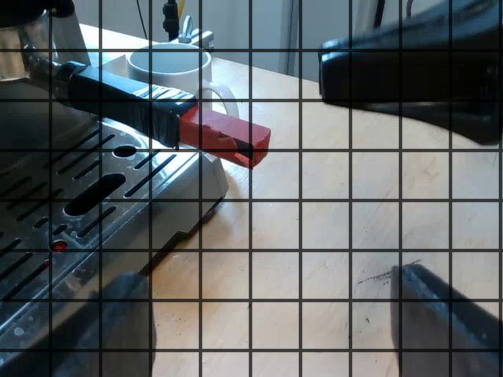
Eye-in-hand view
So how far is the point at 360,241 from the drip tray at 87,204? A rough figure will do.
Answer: About 22cm.
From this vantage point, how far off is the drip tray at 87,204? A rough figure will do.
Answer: About 35cm.
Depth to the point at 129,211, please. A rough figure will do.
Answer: About 34cm.
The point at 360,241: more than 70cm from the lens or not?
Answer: No.
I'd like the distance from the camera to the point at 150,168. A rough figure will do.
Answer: About 38cm.
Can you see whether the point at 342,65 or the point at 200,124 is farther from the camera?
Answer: The point at 200,124.
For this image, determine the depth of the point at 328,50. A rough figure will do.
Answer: About 20cm.
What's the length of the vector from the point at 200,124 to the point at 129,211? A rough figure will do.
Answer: About 12cm.
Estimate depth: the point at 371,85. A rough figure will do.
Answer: About 19cm.
